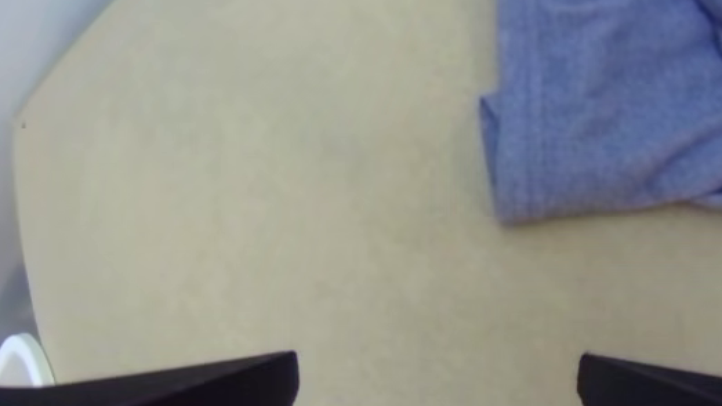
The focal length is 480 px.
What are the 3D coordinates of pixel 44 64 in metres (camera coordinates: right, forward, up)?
(-0.347, 0.419, 0.155)

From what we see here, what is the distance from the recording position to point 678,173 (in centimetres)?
17.2

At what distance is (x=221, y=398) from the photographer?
75 mm

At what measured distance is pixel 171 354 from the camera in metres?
0.262

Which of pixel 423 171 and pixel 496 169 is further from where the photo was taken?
pixel 423 171

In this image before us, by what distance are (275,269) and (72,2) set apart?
375 millimetres

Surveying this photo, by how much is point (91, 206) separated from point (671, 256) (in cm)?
37.4

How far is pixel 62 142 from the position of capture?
36.4cm

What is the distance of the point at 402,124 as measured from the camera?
0.240 m

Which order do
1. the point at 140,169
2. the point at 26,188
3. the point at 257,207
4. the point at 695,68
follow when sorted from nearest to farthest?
the point at 695,68 < the point at 257,207 < the point at 140,169 < the point at 26,188

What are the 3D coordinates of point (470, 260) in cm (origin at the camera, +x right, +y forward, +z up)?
(4.9, 21.1, -2.6)

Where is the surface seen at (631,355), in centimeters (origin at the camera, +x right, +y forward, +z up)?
(11.5, 17.4, -6.5)

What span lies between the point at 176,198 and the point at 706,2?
1.056 feet

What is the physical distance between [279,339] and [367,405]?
0.058m

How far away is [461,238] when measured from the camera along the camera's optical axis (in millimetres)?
215

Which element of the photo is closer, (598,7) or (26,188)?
(598,7)

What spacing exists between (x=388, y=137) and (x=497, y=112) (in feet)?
0.186

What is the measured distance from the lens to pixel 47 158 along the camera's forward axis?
37.1 centimetres

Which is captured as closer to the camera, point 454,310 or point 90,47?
point 454,310

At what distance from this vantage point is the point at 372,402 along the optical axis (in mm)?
211

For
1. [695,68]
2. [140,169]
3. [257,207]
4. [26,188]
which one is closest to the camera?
[695,68]

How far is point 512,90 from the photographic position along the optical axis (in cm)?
20.9

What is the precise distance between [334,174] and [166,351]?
149 millimetres
